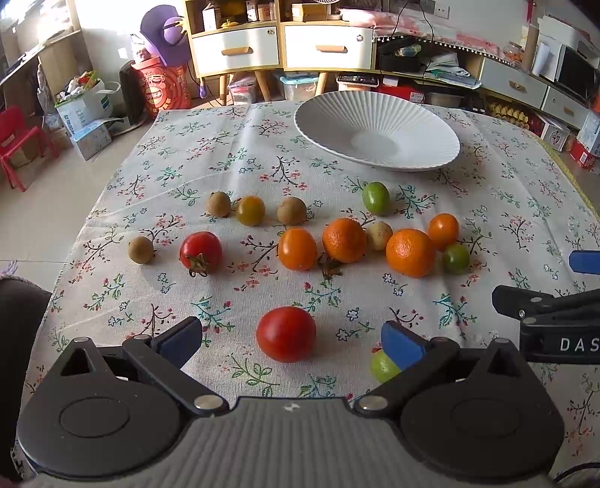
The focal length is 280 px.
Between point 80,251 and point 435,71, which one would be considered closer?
point 80,251

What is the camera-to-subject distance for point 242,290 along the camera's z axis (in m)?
0.22

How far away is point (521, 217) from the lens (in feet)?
0.81

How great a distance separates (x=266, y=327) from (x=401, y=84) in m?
1.27

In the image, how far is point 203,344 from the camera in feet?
0.63

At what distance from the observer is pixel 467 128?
1.211ft

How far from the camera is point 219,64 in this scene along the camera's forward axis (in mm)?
947

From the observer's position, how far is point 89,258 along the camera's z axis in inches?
9.82

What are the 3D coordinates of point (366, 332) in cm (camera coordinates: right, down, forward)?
(5.5, 5.5, 19.5)

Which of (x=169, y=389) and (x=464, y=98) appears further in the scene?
(x=464, y=98)

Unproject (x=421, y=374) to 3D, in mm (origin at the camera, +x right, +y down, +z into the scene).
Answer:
(38, 34, 71)

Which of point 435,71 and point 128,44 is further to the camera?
point 128,44

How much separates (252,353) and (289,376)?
3.2 centimetres

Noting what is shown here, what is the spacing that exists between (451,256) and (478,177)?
168 millimetres

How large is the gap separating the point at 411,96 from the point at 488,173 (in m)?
0.98

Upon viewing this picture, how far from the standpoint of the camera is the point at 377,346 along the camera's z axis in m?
0.19

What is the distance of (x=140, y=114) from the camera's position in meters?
1.14
